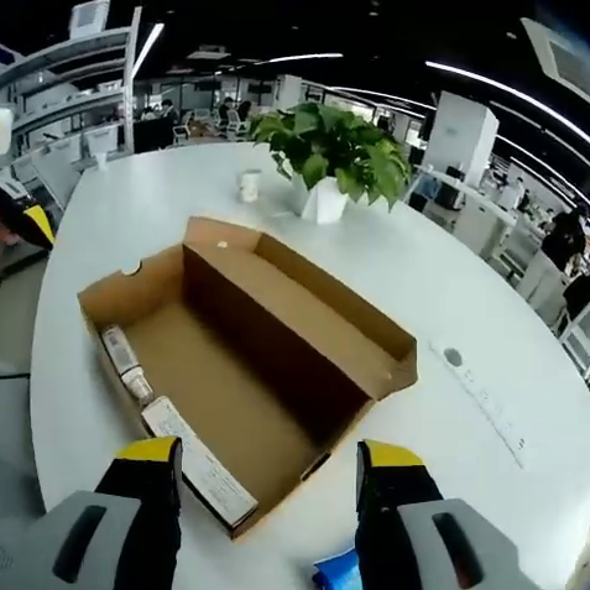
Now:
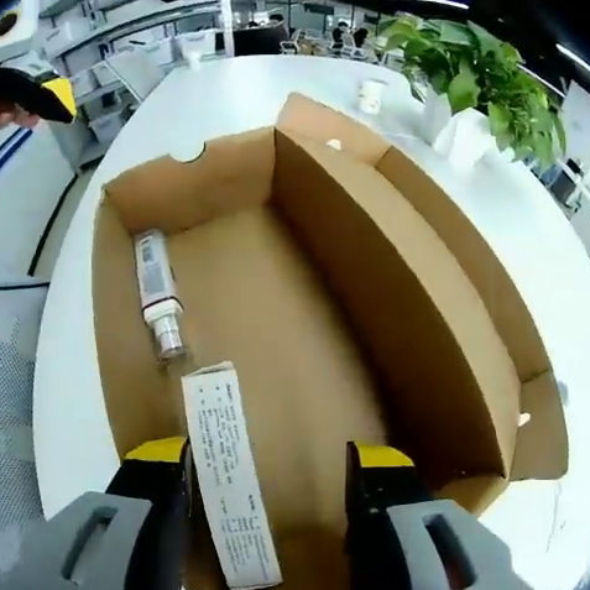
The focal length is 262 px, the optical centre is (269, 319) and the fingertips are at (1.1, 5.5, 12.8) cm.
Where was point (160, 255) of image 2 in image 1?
[123, 340]
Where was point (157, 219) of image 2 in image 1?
[116, 317]
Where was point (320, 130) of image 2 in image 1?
[212, 238]
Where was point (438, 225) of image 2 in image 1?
[308, 284]
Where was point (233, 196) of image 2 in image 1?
[162, 294]
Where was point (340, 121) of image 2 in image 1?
[225, 228]
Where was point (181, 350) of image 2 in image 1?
[151, 395]
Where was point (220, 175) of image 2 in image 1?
[153, 281]
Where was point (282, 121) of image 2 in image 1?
[187, 238]
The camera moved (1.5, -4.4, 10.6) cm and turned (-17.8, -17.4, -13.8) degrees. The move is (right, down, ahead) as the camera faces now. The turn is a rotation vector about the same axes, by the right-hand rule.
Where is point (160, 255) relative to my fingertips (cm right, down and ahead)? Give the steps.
Same point in image 1: (123, 340)
Lens distortion: too large to triangulate
Depth by eye ≈ 19.4 cm
Right of the camera ≈ -8.8 cm
Down from the camera ≈ -5.2 cm
Offset = (right, down, depth) − fingertips = (-8.8, -5.2, 19.4) − (1.1, 5.5, 12.8) = (-9.9, -10.7, 6.6) cm
Would closing now pinch that exact spot? no
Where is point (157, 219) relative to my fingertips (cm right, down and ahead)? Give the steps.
Same point in image 1: (116, 317)
Lens distortion: too large to triangulate
Depth by eye ≈ 20.9 cm
Right of the camera ≈ -10.1 cm
Down from the camera ≈ -9.0 cm
Offset = (right, down, depth) − fingertips = (-10.1, -9.0, 20.9) − (1.1, 5.5, 12.8) = (-11.2, -14.5, 8.1) cm
Would closing now pinch that exact spot? no
